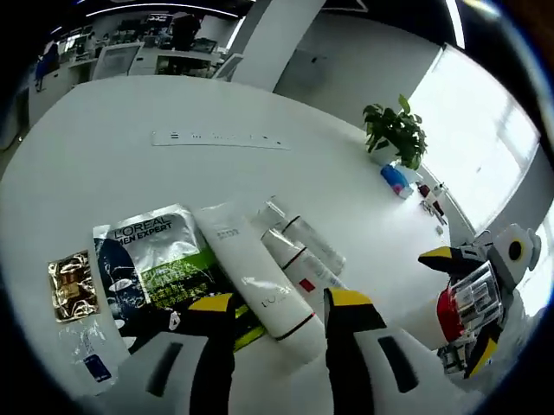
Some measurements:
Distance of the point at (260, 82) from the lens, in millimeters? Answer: Around 2231 mm.
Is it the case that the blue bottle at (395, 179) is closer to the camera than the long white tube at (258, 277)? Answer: No.
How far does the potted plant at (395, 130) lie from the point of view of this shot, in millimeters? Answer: Around 645 mm.
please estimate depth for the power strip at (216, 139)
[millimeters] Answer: Around 310 mm.
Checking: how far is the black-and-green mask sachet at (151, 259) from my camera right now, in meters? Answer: Around 0.131 m.
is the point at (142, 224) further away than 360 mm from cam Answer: No.
